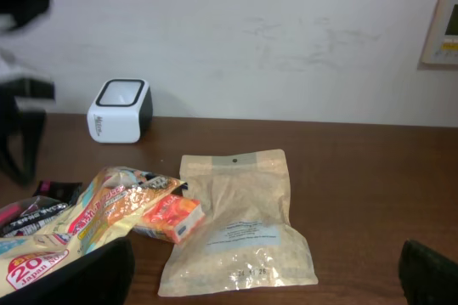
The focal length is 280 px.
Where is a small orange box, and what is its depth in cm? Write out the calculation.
Pixel: (168, 217)
Edge pixels: (153, 237), (191, 198)
Apparent size = √((191 − 153)² + (237 − 198)²) = 54 px
Real size ≈ 5.7 cm
Depth = focal length × real size / apparent size = 280 × 5.7 / 54 = 29.6 cm
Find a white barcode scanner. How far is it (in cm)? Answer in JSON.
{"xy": [121, 109], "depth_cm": 49.0}
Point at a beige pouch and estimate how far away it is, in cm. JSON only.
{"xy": [238, 221], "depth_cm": 29.2}
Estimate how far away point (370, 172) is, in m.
0.455
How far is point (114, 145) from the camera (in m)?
0.503
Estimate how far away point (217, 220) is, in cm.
31.2
